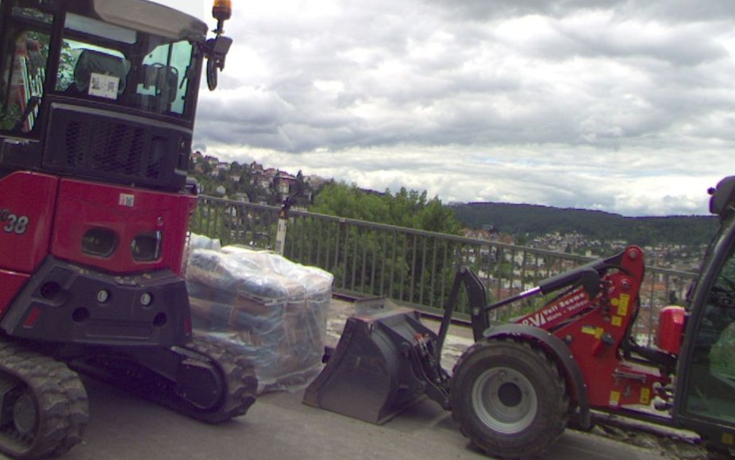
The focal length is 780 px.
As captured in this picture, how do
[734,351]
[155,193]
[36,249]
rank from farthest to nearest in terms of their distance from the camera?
[734,351] > [155,193] > [36,249]

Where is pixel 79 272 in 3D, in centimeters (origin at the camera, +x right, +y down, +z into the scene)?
(-159, 23, 416)

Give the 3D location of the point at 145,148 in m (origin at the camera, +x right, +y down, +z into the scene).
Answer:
(-1.30, -0.45, 4.40)

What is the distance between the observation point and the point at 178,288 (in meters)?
4.49

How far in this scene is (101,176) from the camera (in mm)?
4220

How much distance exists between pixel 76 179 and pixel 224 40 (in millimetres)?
1226

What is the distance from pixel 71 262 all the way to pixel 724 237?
4508 millimetres

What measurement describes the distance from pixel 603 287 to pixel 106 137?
3.43 metres

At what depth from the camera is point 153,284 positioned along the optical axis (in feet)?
14.5

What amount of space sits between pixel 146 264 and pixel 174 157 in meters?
0.63

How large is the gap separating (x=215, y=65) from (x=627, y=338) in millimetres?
3286

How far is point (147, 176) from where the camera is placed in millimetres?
4400

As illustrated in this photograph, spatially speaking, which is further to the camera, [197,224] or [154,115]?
[197,224]

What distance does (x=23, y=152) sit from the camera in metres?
4.18

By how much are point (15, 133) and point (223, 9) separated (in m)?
1.47

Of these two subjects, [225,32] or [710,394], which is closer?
[225,32]

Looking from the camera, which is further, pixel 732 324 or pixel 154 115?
pixel 732 324

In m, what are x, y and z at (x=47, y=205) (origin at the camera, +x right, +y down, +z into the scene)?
(-1.80, -0.13, 4.18)

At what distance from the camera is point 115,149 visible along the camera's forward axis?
4.40 meters

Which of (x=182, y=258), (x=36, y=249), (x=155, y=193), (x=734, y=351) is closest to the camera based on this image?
(x=36, y=249)

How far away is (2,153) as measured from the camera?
4.24m

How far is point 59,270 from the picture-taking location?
4127 mm

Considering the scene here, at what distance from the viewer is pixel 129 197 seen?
436 centimetres
